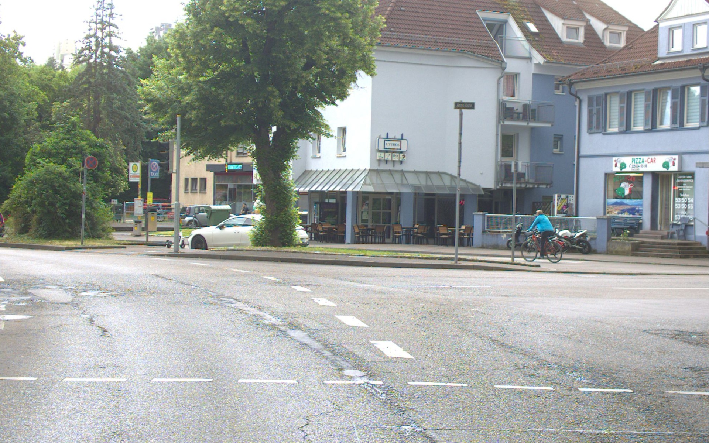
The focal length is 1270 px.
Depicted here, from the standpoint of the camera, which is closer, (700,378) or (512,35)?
(700,378)

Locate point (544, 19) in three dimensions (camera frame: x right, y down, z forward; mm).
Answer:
(9484, -9724, 62500)

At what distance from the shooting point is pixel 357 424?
8.60m

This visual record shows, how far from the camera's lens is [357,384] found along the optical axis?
34.5 feet

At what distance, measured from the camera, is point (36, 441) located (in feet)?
25.7

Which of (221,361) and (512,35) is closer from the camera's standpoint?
(221,361)

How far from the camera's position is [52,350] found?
12.5 meters

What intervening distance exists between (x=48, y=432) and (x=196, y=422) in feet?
3.27

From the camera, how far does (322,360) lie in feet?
39.1

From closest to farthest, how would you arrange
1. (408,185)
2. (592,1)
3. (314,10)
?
(314,10)
(408,185)
(592,1)

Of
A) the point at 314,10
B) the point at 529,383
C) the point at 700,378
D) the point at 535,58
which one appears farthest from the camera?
the point at 535,58

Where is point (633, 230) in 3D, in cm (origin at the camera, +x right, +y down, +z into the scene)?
(1161, 57, 5226)

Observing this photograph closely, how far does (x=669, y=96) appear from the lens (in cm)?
5039

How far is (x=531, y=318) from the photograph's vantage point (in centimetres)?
1775

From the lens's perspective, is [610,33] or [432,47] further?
[610,33]

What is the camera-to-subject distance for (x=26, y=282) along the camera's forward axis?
22242mm

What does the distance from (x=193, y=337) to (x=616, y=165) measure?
4154 cm

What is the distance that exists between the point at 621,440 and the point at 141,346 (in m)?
6.10

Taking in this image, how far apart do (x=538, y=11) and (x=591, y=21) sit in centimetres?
270

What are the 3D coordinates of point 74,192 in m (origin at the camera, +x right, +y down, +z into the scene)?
(-9.51, -0.82, 43.33)

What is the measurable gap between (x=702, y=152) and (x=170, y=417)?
42.4 meters

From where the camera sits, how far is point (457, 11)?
60342mm

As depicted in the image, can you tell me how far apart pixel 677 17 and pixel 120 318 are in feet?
127
